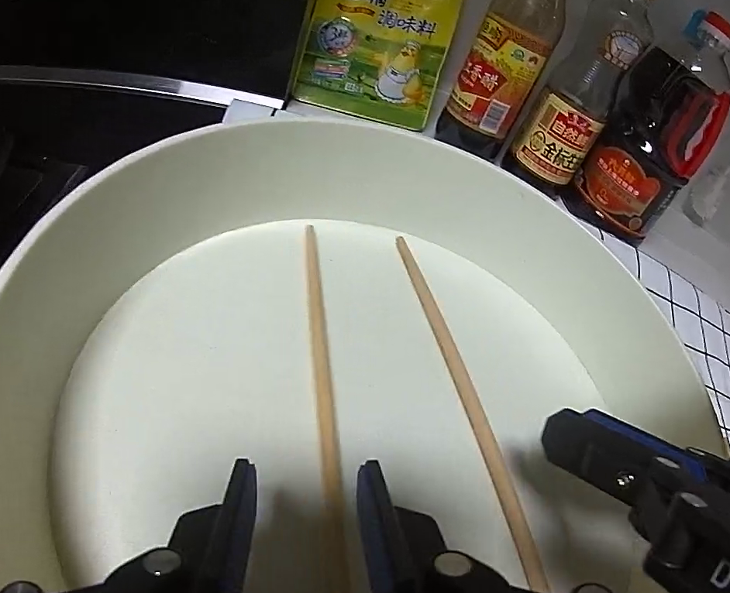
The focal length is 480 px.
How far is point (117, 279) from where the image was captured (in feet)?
0.568

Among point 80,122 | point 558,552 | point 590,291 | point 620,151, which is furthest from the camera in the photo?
point 620,151

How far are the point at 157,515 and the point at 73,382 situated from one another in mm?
60

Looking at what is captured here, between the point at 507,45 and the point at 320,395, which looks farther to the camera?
the point at 507,45

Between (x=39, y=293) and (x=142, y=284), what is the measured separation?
62mm

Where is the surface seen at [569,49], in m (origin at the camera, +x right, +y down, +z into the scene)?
(0.188, -0.224, 0.356)

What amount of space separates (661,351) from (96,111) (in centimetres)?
42.2

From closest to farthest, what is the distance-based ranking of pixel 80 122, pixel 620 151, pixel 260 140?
pixel 260 140, pixel 80 122, pixel 620 151

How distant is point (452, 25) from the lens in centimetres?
37.3

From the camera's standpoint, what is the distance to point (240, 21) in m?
0.328

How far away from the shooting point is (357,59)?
385 mm

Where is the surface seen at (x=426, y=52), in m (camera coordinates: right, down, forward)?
(0.060, -0.221, 0.387)

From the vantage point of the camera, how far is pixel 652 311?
0.691 ft

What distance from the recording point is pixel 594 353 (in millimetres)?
239

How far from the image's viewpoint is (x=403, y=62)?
387 mm

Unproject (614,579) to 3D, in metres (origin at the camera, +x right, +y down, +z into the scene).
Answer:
(0.118, 0.122, 0.165)

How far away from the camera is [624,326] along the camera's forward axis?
22.4 cm

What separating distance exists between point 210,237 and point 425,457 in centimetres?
13.8

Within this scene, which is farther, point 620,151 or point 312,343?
point 620,151

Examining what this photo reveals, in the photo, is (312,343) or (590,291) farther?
(590,291)

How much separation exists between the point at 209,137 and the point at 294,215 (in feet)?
0.220

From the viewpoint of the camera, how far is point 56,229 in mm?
128

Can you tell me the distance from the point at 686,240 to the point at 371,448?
545 mm
